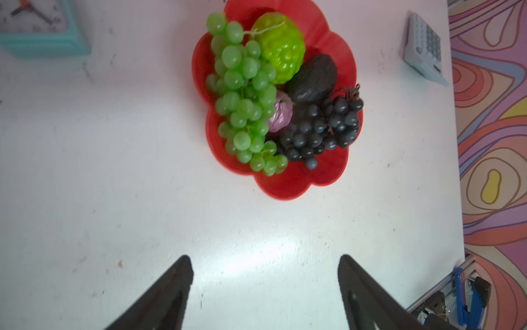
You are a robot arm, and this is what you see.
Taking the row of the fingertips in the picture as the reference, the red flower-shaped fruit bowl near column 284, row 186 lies above it.
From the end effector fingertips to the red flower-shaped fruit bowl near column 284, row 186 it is 15.9 cm.
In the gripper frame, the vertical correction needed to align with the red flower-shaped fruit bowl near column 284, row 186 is 5.2 cm down.
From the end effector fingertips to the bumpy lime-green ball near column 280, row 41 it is 21.5 cm.
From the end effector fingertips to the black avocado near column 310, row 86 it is 22.9 cm.
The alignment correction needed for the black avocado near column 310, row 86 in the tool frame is 6.5 cm right and 6.1 cm up.
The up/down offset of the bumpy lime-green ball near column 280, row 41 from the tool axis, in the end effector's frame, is 10.8 cm up.
